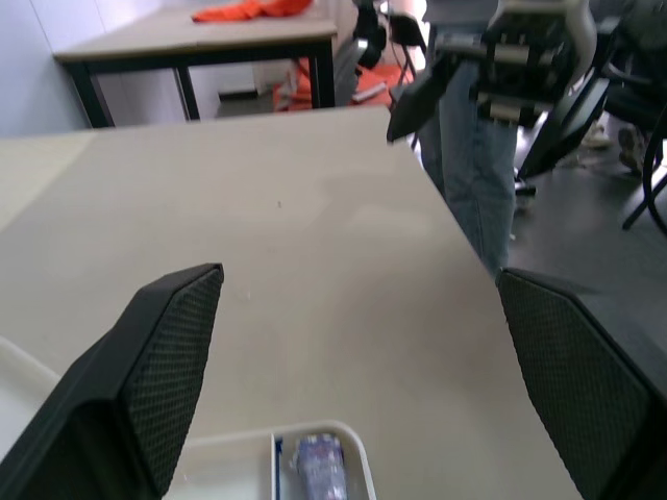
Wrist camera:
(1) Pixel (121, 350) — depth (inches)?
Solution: 2.5 inches
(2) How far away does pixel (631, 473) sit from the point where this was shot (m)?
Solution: 0.061 metres
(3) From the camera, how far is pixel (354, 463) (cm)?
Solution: 17.8 centimetres
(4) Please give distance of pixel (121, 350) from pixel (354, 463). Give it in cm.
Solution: 14.4 centimetres
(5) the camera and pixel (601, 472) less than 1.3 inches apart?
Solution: nope
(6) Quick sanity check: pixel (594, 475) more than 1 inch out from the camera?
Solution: yep
